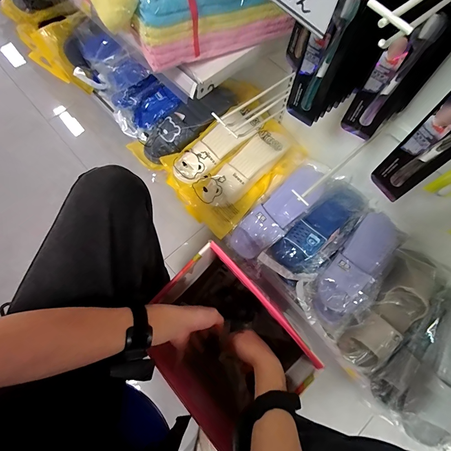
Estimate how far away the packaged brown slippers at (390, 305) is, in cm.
75.6
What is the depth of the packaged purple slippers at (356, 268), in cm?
78.1
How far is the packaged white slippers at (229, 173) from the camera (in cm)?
86.8
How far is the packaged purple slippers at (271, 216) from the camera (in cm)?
81.5
